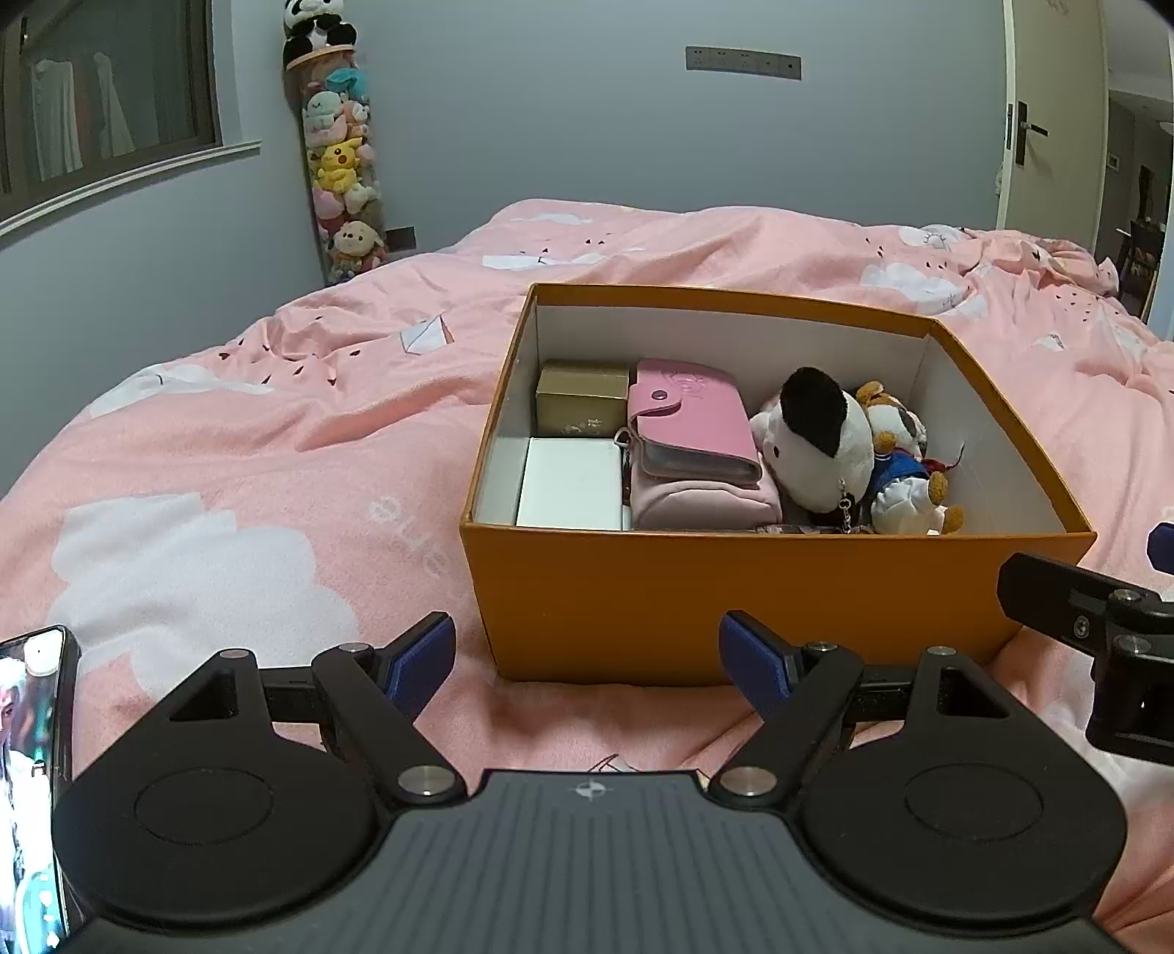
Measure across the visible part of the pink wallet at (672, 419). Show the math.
Physical size ≈ 7.5 cm
Endpoints: (627, 414), (749, 428)
Apparent size = √((749 - 627)² + (428 - 414)²) = 123 px
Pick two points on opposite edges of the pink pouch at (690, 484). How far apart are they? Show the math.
Physical size ≈ 8.5 cm
Endpoints: (630, 484), (775, 486)
Apparent size = √((775 - 630)² + (486 - 484)²) = 145 px
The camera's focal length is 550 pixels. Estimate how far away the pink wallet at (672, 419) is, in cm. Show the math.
Distance = focal length · physical size / apparent size = 550 · 7.5 / 123 = 33.5 cm
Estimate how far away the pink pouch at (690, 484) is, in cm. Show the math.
Distance = focal length · physical size / apparent size = 550 · 8.5 / 145 = 32.2 cm
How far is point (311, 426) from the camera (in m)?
0.317
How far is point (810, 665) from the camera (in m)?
0.101
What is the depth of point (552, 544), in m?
0.188
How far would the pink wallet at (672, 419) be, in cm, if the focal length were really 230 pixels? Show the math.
Distance = focal length · physical size / apparent size = 230 · 7.5 / 123 = 14.0 cm
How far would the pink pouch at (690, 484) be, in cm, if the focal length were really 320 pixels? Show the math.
Distance = focal length · physical size / apparent size = 320 · 8.5 / 145 = 18.8 cm
